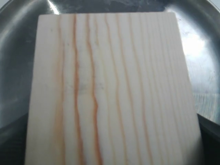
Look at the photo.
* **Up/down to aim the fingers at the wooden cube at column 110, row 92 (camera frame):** up
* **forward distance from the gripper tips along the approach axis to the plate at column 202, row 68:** 52 millimeters
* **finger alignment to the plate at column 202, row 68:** 86 millimeters right, 21 millimeters up
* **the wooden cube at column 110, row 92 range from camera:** 80 millimeters
